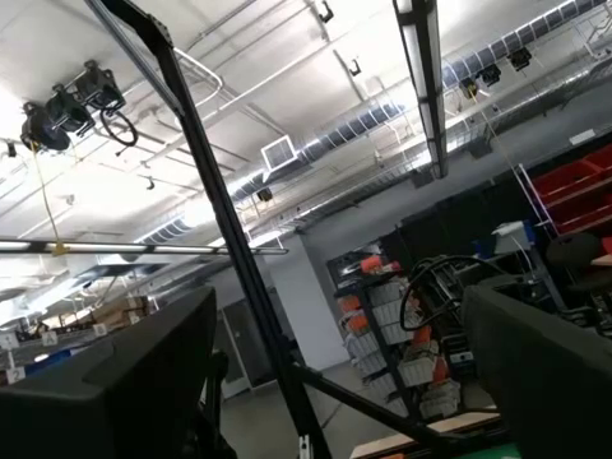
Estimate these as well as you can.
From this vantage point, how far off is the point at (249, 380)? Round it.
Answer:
3.9m
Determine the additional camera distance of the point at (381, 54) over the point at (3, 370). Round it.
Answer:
0.8m
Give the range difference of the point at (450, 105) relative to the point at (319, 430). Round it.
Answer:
3.3m
